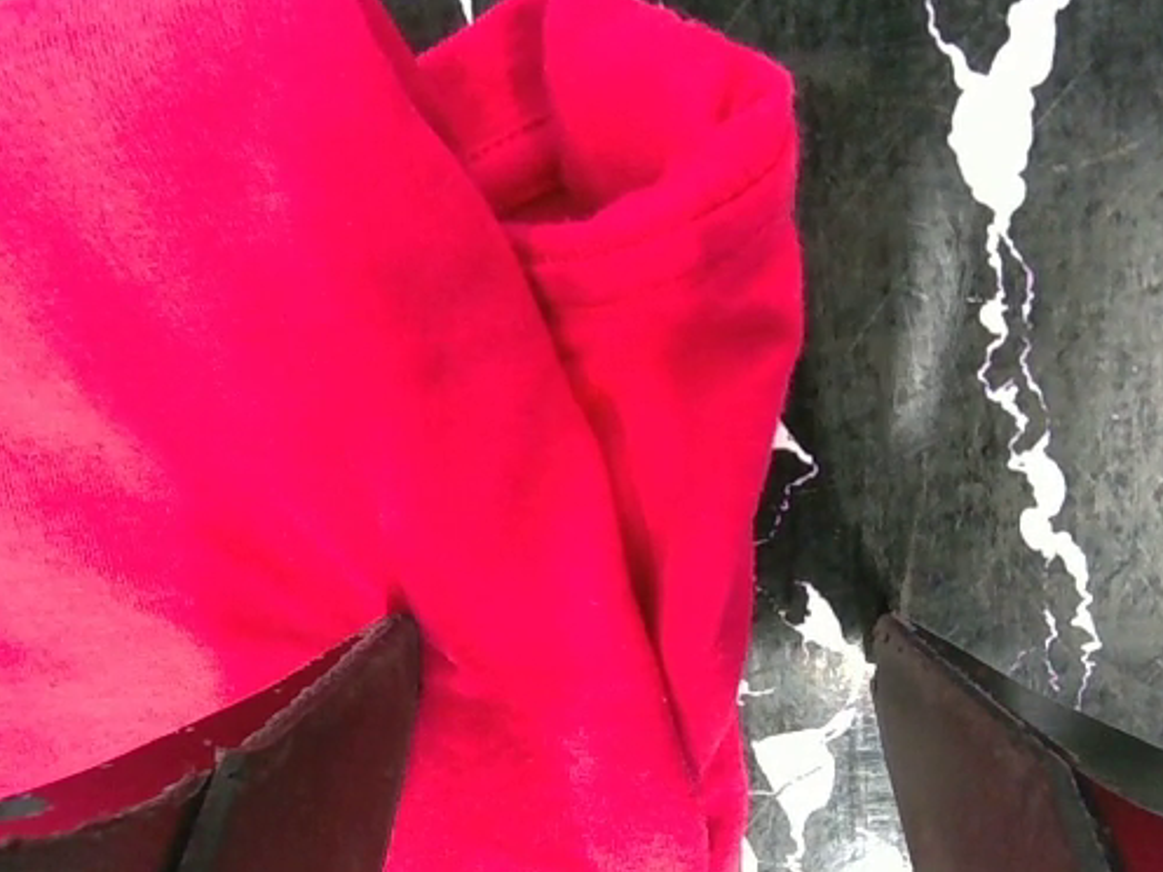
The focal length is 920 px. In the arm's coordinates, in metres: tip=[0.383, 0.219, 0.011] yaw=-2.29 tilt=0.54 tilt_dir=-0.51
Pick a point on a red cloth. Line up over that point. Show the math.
Red cloth: pixel (303, 329)
Going straight down, the gripper lands at: (643, 640)
Gap right in the image ~ -0.041 m
Gap up in the image ~ 0.052 m
Image right, in the arm's axes = (cos(yaw), sin(yaw)) = (cos(-2.29), sin(-2.29)) = (-0.659, -0.752)
Image up, in the arm's axes = (-sin(yaw), cos(yaw)) = (0.752, -0.659)
Move = gap right * image right + gap up * image up = -0.041 * (-0.659, -0.752) + 0.052 * (0.752, -0.659) = (0.066, -0.003) m
New position = tip + move = (0.383, 0.219) + (0.066, -0.003) = (0.449, 0.216) m
Length of the move = sqrt(0.066**2 + (-0.003)**2) = 0.066 m
Lined up before the move (within 0.02 m)? 0.066 >= 0.02, so no
